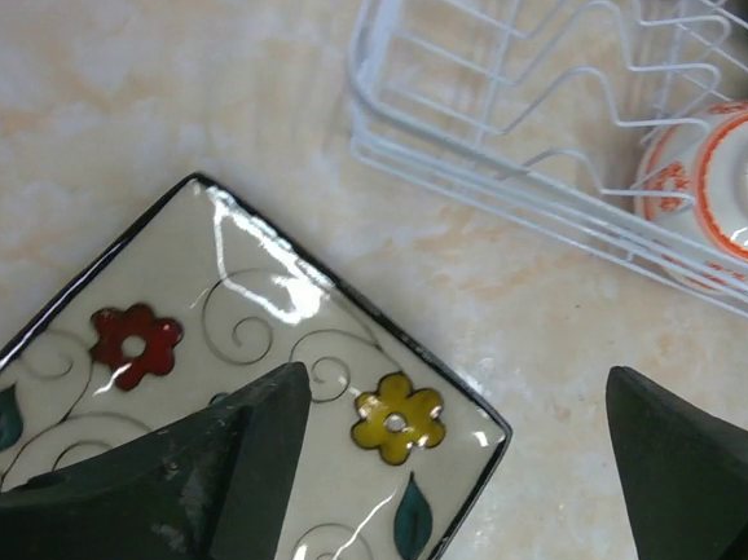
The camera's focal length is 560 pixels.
**Question:** how much left or right till im lined up with the square floral plate at (205, 303)
Answer in metres. Return JSON. Use signs: + is right.
**Answer:** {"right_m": -0.117}

**Question:** State the distance between the gripper fingertips and the rack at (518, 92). Answer in metres. Return JSON.
**Answer:** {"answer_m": 0.248}

**Question:** Along the approach direction, how far is the square floral plate at (205, 303) past the fingertips? Answer in metres. Return JSON.
**Answer:** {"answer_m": 0.090}

